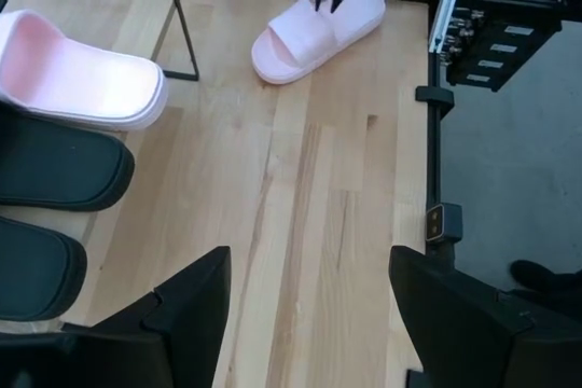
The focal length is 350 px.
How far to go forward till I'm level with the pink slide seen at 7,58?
Around 251mm forward.
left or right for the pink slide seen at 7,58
Left, judging by the image.
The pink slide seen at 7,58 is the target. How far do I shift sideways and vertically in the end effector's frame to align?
You'd move 266mm left and 67mm up.
